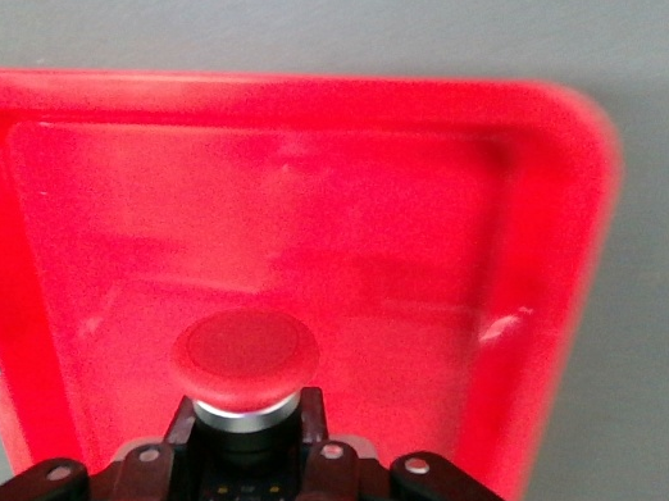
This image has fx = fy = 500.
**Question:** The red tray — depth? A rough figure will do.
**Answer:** ~207 millimeters

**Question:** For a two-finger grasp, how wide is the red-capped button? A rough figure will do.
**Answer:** ~38 millimeters

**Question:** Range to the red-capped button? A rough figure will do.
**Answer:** ~132 millimeters

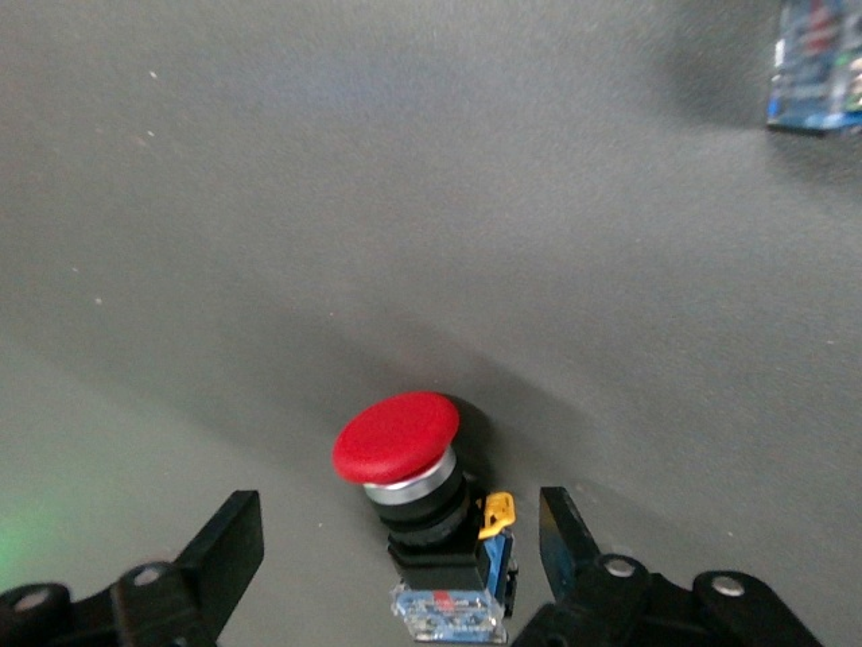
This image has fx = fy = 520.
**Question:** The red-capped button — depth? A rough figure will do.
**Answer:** ~142 millimeters

